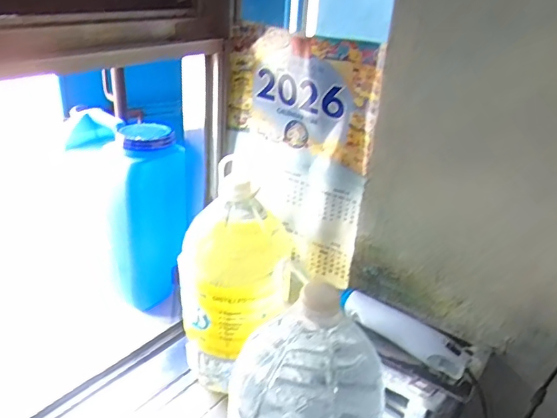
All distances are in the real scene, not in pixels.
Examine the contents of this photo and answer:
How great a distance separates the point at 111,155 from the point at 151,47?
0.28 meters

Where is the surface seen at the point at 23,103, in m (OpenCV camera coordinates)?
(-0.590, -0.245, 1.147)

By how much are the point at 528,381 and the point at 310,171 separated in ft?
1.59

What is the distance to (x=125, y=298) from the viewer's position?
1.18 meters

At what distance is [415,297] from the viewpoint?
81.2 centimetres

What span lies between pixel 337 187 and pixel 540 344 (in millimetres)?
392

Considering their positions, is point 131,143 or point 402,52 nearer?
point 402,52

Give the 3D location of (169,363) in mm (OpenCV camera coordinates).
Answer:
(-231, 328, 1055)

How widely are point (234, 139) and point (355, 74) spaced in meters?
0.32

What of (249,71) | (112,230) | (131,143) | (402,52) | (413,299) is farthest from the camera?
(112,230)

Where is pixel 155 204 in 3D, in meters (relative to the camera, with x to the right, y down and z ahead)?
(-0.274, -0.010, 1.105)

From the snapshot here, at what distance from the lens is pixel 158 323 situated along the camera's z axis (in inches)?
47.18

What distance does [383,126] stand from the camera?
759mm

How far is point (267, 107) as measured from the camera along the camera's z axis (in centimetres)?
93.6

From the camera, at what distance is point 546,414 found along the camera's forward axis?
2.458ft

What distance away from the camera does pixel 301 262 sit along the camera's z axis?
0.99m

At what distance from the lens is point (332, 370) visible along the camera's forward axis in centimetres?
55.5

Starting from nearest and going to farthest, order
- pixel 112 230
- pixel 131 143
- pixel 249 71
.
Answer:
pixel 249 71
pixel 131 143
pixel 112 230

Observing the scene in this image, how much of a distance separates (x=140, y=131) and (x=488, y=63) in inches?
27.98

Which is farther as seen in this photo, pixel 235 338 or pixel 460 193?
pixel 235 338

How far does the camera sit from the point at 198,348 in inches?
37.83

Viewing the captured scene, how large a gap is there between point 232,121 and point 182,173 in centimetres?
20.0

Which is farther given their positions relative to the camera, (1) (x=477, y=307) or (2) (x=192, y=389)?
(2) (x=192, y=389)
